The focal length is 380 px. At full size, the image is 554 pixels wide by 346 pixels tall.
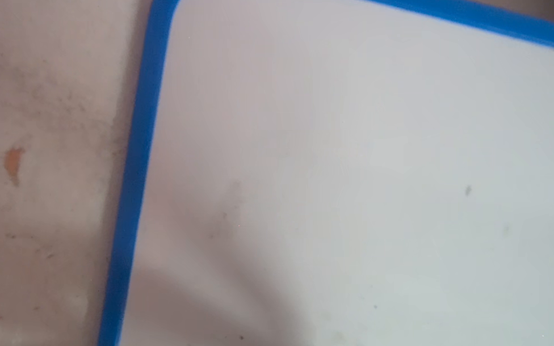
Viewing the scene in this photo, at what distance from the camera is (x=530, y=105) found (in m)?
0.109

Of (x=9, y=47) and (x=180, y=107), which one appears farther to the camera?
(x=180, y=107)

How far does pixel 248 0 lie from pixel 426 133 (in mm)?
56

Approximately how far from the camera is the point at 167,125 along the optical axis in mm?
97

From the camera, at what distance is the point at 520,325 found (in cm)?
10.9

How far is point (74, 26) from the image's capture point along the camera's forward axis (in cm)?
8.4

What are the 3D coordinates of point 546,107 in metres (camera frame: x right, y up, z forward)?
(0.067, 0.015, 0.109)

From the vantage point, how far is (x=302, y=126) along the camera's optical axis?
0.331ft

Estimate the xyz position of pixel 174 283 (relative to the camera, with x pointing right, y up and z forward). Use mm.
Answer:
(-30, -30, 104)

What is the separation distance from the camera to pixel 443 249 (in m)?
0.106

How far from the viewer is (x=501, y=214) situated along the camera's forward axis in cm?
10.8

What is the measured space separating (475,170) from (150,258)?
89mm

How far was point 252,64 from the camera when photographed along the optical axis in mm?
100

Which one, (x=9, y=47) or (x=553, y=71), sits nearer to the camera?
(x=9, y=47)

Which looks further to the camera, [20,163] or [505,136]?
[505,136]

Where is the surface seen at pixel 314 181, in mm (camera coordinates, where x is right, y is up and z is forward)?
(9, -2, 101)

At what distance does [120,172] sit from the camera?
0.306 ft

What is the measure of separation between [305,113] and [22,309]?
0.084 m

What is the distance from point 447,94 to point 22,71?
0.103 metres

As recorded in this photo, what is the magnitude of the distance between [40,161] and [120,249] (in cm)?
2.9
